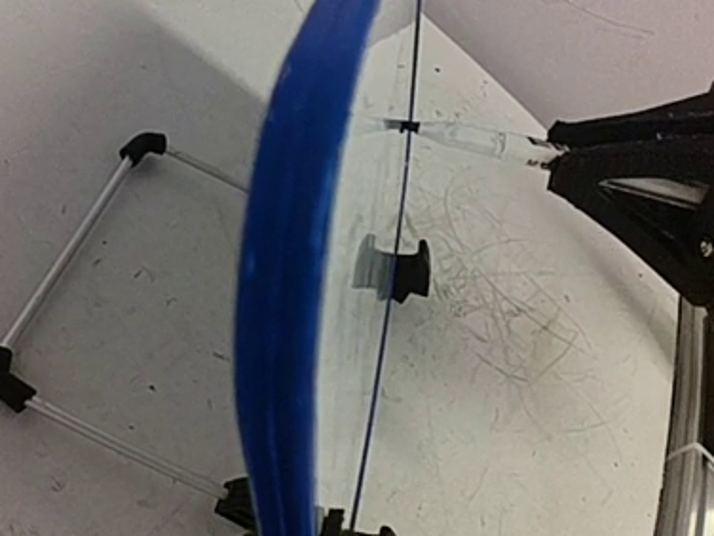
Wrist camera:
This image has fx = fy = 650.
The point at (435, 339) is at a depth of 35.7 cm.
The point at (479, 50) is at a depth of 66.3 cm.
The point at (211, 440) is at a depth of 24.7 cm.
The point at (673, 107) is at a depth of 21.5 cm.
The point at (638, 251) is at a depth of 21.4 cm.
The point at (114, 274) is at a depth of 26.3 cm.
